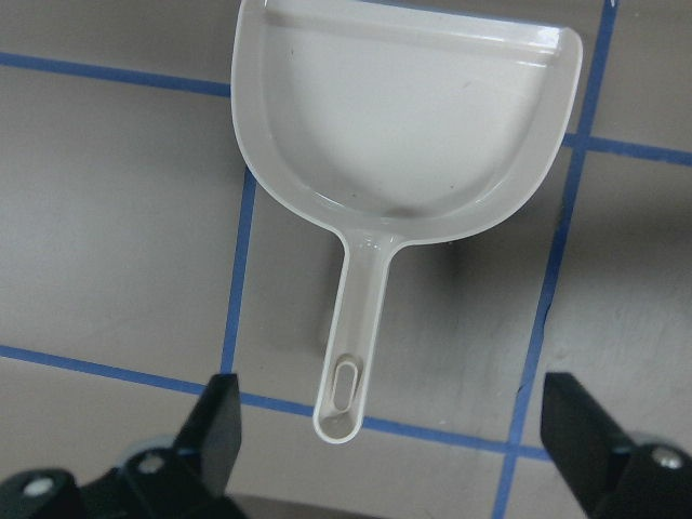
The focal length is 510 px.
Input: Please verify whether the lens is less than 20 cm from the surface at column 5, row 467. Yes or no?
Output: no
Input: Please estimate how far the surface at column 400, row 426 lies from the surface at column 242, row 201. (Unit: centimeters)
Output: 21.8 cm
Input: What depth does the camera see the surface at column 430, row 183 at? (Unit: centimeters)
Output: 37.6 cm
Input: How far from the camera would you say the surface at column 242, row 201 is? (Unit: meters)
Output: 0.391 m
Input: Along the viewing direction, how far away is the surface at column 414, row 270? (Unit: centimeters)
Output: 38.9 cm
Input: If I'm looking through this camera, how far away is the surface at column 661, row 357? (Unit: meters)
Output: 0.384 m
